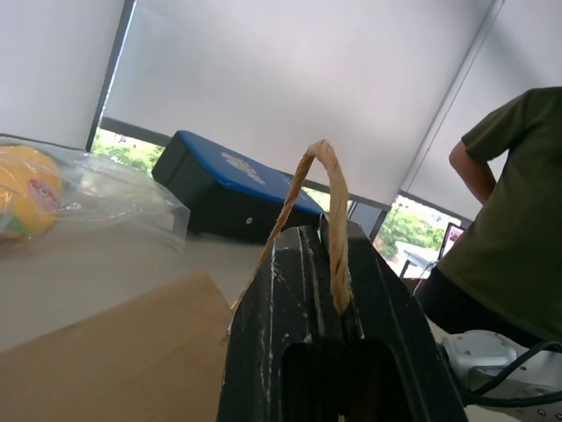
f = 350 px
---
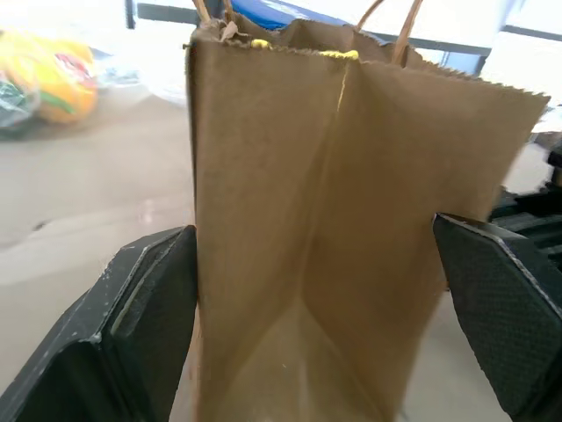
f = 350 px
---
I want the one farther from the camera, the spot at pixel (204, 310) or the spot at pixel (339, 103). It would be the spot at pixel (339, 103).
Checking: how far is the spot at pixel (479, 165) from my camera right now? Depth: 0.095 metres.
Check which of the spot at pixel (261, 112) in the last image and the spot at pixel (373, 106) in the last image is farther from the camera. The spot at pixel (373, 106) in the last image is farther.
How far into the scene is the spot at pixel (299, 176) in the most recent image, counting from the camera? It's about 0.113 metres away.
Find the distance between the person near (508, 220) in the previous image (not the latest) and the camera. It's roughly 0.912 metres from the lens.
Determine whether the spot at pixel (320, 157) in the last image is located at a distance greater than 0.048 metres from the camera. yes
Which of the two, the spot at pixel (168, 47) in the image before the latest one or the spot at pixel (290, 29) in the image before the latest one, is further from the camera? It's the spot at pixel (290, 29) in the image before the latest one.
